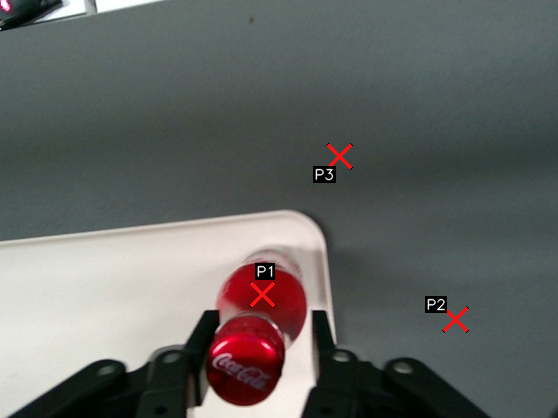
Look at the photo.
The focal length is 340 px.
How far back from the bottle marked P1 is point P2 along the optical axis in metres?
0.117 m
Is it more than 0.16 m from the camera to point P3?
yes
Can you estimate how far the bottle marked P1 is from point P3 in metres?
0.164 m
